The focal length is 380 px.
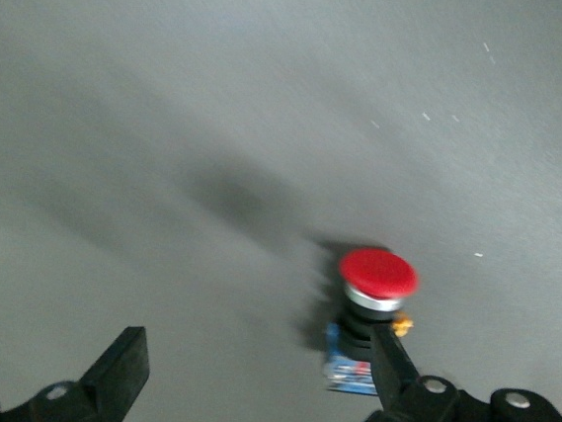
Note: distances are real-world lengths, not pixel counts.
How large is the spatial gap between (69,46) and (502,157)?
21.9 cm

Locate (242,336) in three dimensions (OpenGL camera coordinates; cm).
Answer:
(-2.4, -7.7, -23.7)

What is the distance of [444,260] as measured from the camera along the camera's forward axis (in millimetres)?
210

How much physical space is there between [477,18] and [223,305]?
0.198 metres

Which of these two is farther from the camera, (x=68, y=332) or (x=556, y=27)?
(x=68, y=332)

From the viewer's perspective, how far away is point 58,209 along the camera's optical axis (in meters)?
0.214

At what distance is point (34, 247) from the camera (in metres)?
0.224

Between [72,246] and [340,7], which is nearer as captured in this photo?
[340,7]

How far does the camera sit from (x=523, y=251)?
0.674 feet

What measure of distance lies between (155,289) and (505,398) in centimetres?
18.6

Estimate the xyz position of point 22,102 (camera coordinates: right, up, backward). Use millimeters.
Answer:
(-132, 55, -194)

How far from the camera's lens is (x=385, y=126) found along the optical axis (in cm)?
18.7

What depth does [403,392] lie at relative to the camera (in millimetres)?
110

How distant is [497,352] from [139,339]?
0.206 metres

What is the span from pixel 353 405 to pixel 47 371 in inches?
8.04

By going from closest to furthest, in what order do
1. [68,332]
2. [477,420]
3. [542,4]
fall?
[477,420] < [542,4] < [68,332]

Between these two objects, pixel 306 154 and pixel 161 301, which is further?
pixel 161 301

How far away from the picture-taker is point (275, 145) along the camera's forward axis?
194 mm

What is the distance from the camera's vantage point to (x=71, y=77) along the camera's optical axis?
0.188m

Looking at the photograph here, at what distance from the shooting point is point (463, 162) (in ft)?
0.626

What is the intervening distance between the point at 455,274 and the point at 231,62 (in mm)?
164

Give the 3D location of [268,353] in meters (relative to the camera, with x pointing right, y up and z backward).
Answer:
(-0.008, -0.089, -0.240)

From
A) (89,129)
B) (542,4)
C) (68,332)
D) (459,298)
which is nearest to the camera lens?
(542,4)
